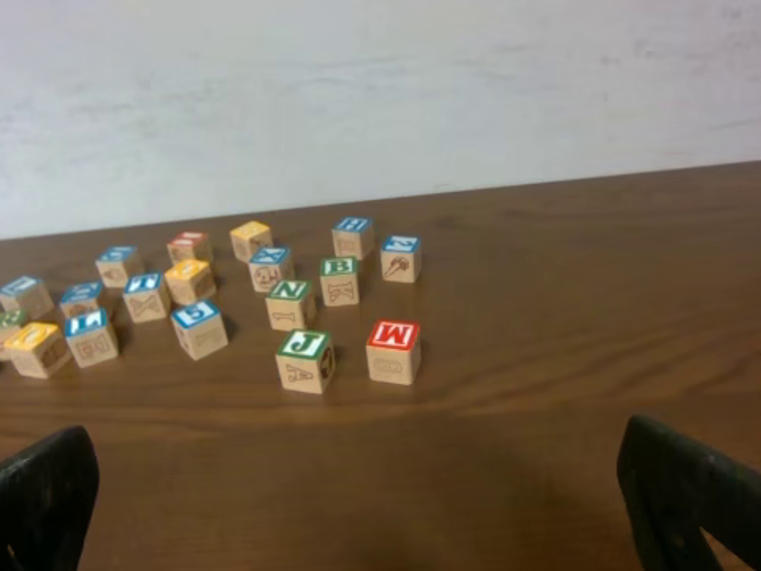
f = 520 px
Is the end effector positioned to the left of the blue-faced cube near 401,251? yes
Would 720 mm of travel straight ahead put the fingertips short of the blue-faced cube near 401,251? no
